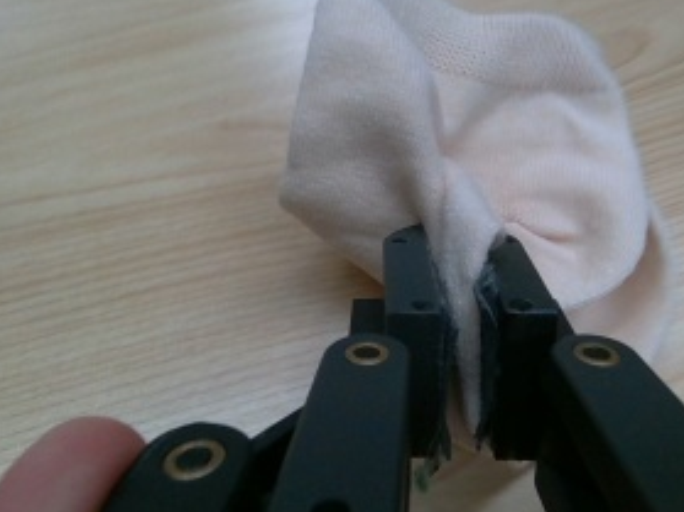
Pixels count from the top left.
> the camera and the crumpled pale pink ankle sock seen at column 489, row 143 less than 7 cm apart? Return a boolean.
false
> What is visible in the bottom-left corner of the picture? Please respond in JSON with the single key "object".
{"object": "fingertip"}
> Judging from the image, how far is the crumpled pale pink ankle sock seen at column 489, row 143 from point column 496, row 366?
approximately 5.3 cm
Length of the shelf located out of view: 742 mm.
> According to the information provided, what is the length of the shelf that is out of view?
742 mm
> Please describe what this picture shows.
A black two-jawed gripper pinches a crumpled, pale pink knitted fabric item on a light wood-grain surface, with a fingertip visible at the lower left.
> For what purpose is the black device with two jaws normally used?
Gripping and picking up objects
